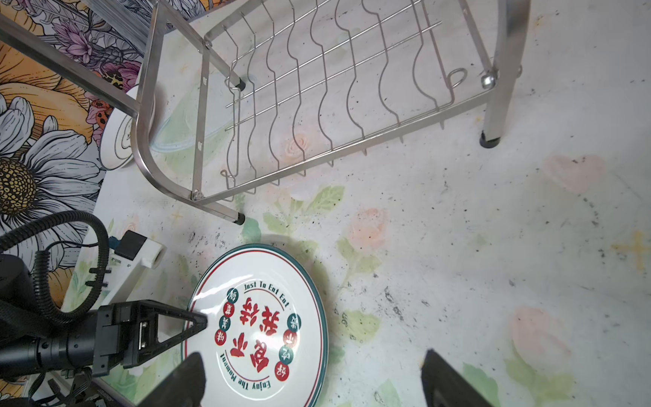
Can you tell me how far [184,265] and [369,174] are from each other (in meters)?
0.311

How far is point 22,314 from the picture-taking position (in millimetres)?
215

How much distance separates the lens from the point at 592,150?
223mm

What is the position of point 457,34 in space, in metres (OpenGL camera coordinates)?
(0.145, 0.173, -0.299)

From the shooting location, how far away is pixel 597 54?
0.795ft

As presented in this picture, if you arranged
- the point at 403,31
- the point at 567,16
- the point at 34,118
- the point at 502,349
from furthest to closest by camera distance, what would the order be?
1. the point at 34,118
2. the point at 403,31
3. the point at 567,16
4. the point at 502,349

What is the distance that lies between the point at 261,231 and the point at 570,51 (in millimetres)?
363

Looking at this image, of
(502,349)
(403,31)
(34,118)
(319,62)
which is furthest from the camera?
(34,118)

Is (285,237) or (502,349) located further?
(285,237)

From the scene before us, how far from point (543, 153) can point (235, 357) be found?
38.0 cm

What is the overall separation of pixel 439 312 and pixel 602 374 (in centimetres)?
10.6

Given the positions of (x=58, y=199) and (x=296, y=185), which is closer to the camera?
(x=296, y=185)

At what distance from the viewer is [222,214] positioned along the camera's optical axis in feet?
1.068

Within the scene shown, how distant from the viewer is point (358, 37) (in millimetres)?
355

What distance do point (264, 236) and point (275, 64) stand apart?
0.857ft

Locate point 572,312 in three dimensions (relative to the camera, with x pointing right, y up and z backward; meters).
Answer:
(0.187, -0.078, -0.197)

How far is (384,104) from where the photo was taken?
310mm

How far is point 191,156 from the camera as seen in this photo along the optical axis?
1.478 feet

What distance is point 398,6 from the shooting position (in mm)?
341

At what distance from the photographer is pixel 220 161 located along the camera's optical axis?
1.350ft

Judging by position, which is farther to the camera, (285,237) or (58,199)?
(58,199)

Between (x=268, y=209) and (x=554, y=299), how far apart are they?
300 mm

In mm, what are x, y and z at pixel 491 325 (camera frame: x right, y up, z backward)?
(138, -96, -214)
